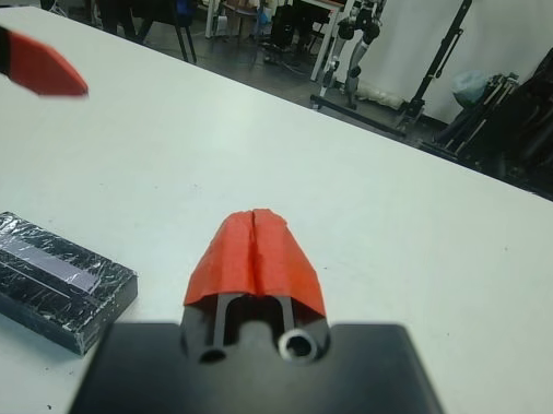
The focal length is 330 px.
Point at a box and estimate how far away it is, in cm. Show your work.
Position in the image: (37, 282)
Edge pixels: (10, 318), (54, 234)
Apparent size = √((54 − 10)² + (318 − 234)²) = 95 px
Real size ≈ 6.1 cm
Distance = focal length × real size ÷ apparent size = 330 × 6.1 ÷ 95 = 21.2 cm
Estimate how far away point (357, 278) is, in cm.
30.5
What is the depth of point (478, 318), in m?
0.300
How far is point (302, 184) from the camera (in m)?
0.410
